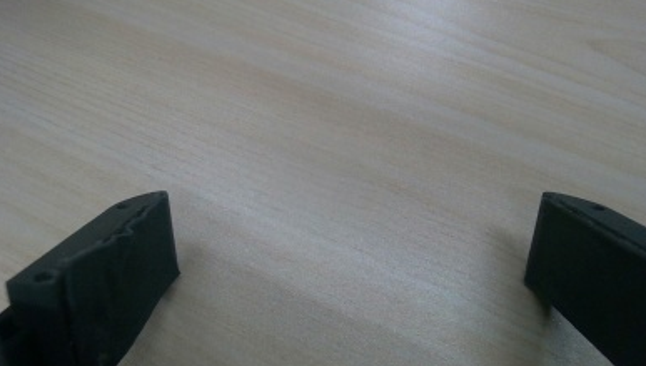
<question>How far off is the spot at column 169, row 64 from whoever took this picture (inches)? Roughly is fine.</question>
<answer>5</answer>
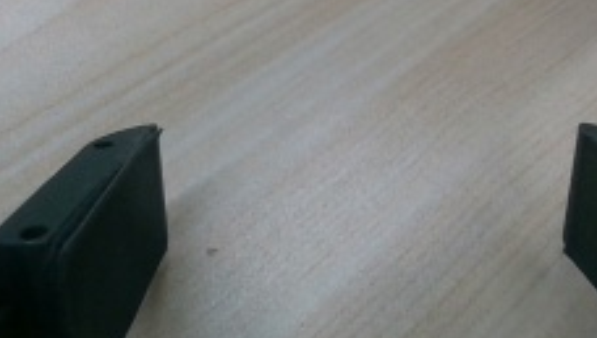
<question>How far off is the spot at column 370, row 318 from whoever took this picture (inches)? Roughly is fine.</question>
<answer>4</answer>
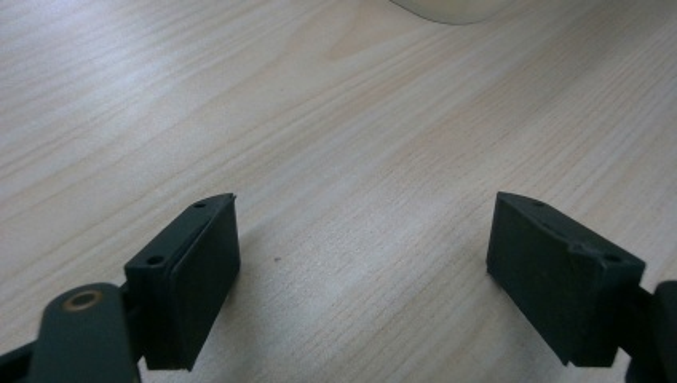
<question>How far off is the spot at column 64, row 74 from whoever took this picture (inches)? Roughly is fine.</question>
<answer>6</answer>
